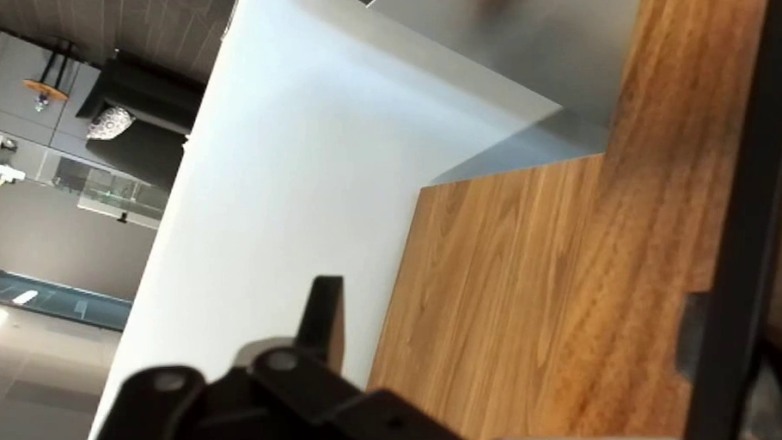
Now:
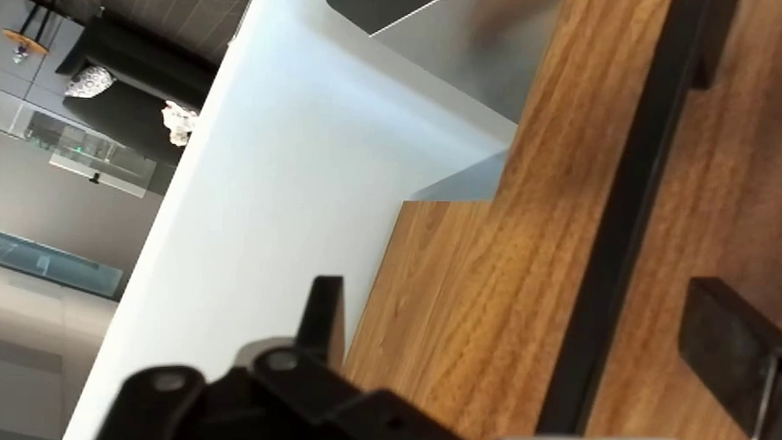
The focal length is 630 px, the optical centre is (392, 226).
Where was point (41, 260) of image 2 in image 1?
[79, 305]
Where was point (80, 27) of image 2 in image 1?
[97, 71]
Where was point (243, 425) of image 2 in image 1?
on the gripper
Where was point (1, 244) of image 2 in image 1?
[39, 292]
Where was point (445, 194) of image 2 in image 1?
[465, 176]
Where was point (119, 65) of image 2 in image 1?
[137, 104]
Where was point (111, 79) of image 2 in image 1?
[130, 118]
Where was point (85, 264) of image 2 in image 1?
[122, 305]
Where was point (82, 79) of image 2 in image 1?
[102, 121]
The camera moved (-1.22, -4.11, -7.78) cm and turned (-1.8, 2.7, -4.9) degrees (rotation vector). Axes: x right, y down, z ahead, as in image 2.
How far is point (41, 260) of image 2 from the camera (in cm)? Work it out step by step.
Match in image 1: (79, 305)
Lens distortion: small
Without the rotation = (79, 305) rotated by (1.8, -2.7, 4.9) degrees = (37, 258)
Parallax in x = 37 − 41 = -4 px, too small to triangulate
Depth ≈ 636.1 cm
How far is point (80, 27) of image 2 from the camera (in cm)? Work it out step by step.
Match in image 1: (97, 71)
Lens distortion: small
Without the rotation = (97, 71) rotated by (1.8, -2.7, 4.9) degrees = (73, 19)
Parallax in y = 19 − 27 = -8 px, too small to triangulate
Depth ≈ 556.0 cm
